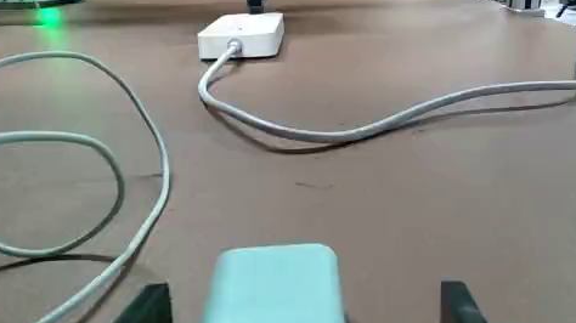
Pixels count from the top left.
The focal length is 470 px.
How far ahead of the fingertips is the white power strip, measured along the gripper's pointing direction?
(A) 216 millimetres (B) 69 millimetres (C) 381 millimetres (D) 122 millimetres
C

Do we move right or left to line up with the white power strip?
(A) right (B) left
B

What's the distance from the claw tips to the small teal charger cube?
(A) 11 millimetres (B) 51 millimetres (C) 30 millimetres (D) 18 millimetres
C

